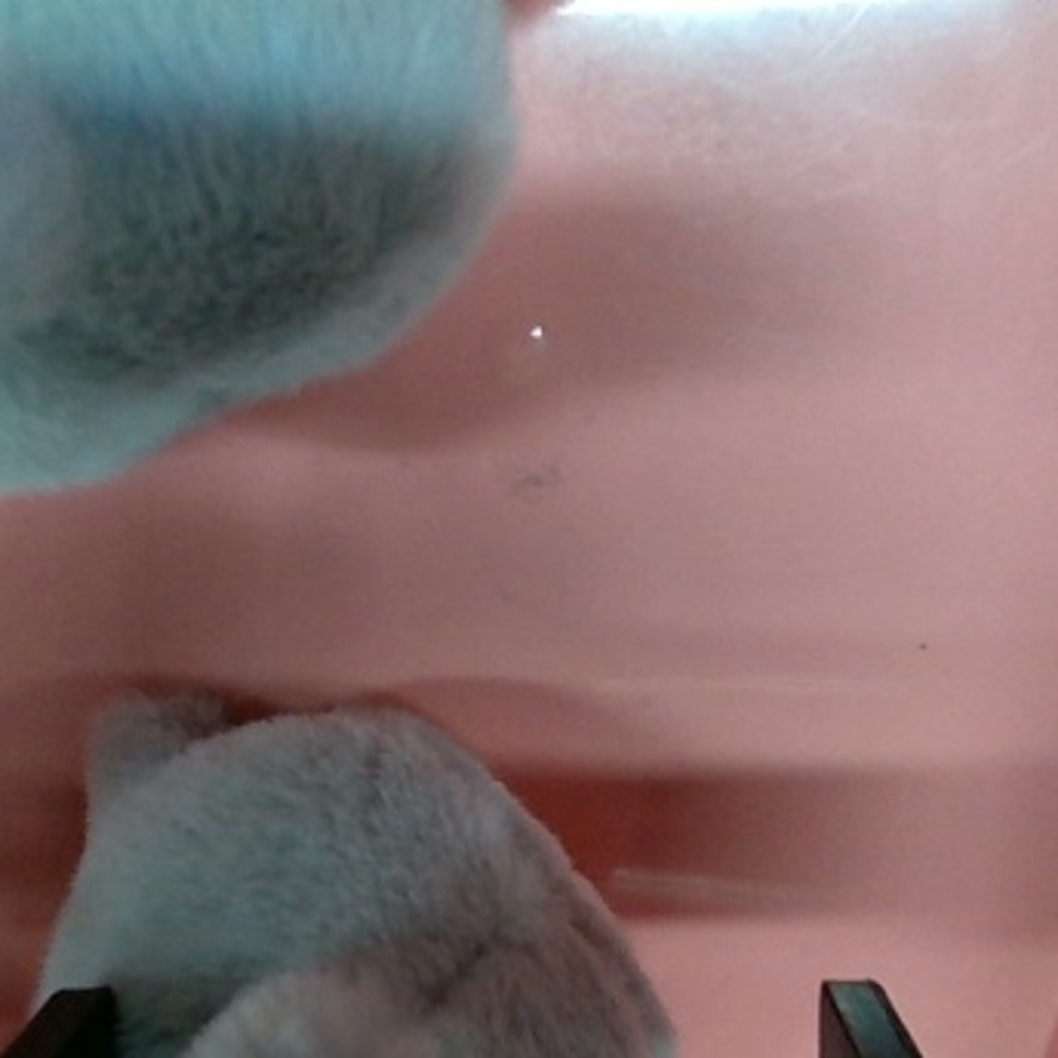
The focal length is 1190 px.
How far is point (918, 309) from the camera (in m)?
0.167
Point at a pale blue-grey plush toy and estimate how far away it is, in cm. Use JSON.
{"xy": [4, 155], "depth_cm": 8.5}
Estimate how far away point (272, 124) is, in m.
0.101
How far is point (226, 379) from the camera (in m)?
0.114
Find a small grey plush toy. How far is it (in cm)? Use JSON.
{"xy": [395, 1031], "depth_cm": 13.1}
